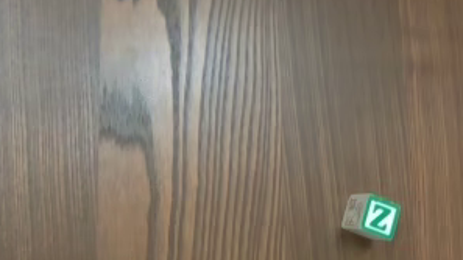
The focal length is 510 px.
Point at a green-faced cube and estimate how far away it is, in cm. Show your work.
Location: (371, 217)
Edge pixels: (346, 207), (396, 224)
Size in the image = √((396 - 346)² + (224 - 207)²) = 53 px
Physical size ≈ 4.0 cm
Depth = focal length · physical size / size in the image = 510 · 4.0 / 53 = 38.5 cm
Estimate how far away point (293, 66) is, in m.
0.43
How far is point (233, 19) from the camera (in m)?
0.43
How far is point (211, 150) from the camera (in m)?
0.41
